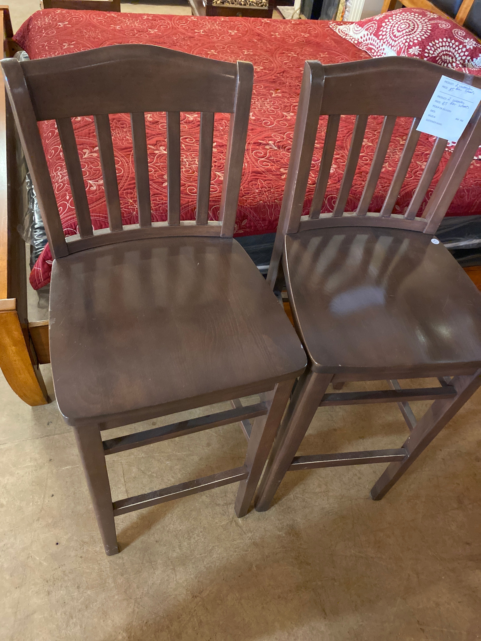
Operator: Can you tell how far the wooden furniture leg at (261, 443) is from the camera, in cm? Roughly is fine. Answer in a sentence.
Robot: In this image, the depth of the wooden furniture leg at (261, 443) is roughly 128 cm.
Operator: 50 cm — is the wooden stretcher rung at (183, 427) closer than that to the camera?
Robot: no
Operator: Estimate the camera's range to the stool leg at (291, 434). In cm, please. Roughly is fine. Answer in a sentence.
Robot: The range from the camera to the stool leg at (291, 434) is 128 cm.
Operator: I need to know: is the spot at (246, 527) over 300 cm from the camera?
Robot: no
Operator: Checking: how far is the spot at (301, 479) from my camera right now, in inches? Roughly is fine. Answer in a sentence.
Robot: The depth of the spot at (301, 479) is 64 in.
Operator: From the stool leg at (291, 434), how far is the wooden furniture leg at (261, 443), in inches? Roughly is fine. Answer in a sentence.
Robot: Measured point to point, the stool leg at (291, 434) and the wooden furniture leg at (261, 443) are 3 in apart.
